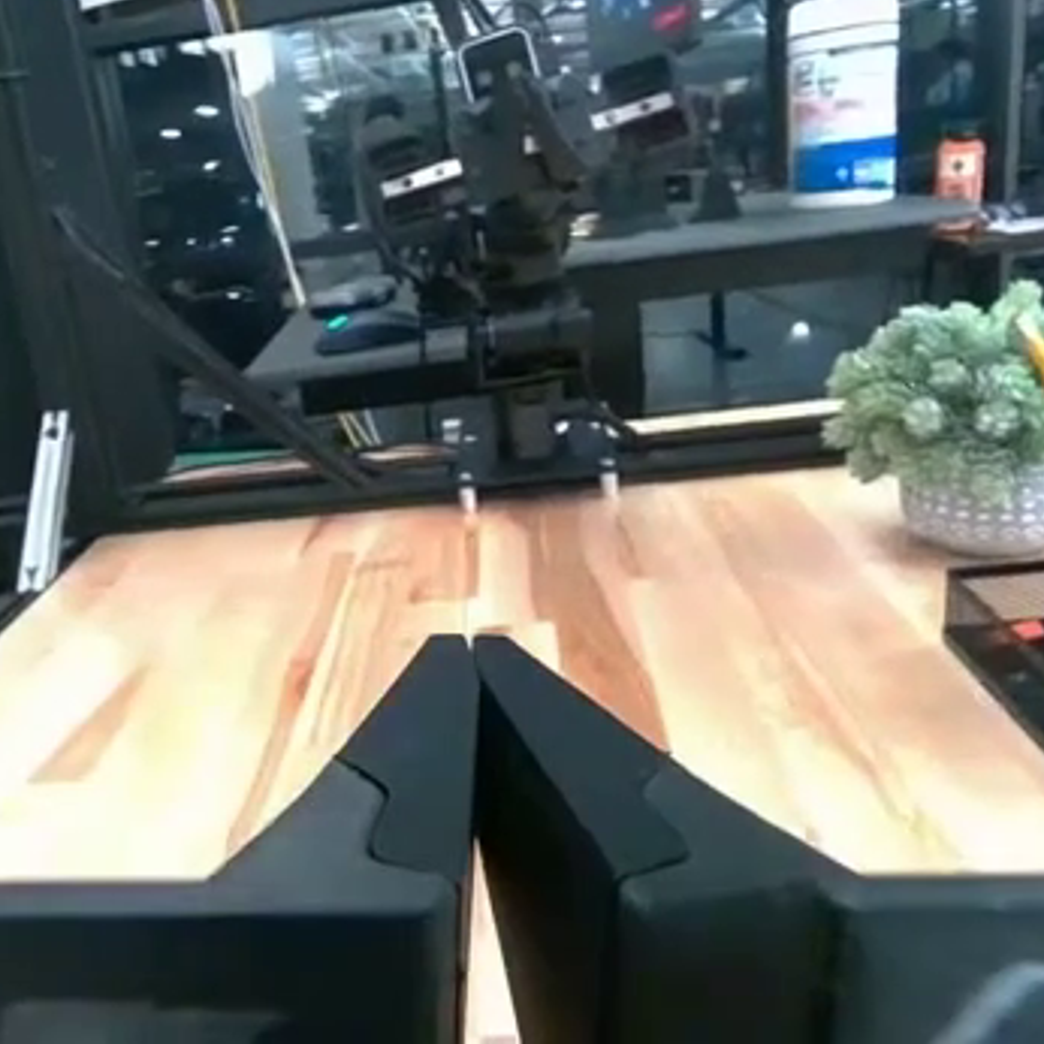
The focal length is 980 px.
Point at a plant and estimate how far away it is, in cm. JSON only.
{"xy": [951, 414], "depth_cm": 50.8}
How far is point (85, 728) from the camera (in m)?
0.500
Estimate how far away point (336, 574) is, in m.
0.652
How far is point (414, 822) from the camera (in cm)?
6.5
